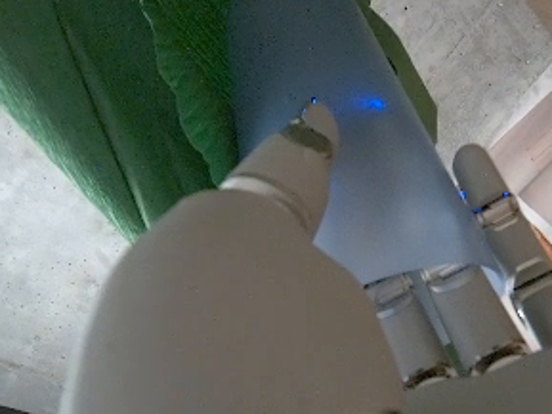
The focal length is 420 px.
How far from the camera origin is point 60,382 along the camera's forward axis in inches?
50.18

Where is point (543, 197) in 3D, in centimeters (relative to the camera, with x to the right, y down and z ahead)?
(46.4, -1.9, 67.5)

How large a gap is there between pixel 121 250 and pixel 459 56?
0.84m

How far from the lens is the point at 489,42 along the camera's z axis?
81.6cm

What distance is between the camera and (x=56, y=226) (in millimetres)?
1050

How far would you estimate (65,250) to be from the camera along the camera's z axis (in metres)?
1.08

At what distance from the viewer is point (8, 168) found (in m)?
0.99

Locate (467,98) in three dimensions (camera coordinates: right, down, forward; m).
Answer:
(0.400, -0.209, 0.863)

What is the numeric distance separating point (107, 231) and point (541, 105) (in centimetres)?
96.6

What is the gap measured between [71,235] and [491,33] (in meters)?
0.98

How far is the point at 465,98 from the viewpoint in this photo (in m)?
0.86

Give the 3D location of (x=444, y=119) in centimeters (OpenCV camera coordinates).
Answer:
(35.9, -17.1, 88.2)

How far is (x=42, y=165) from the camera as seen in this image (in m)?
0.99

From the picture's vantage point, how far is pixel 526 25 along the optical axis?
79.8 centimetres

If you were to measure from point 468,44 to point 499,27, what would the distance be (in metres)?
0.06

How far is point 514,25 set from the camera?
800 millimetres
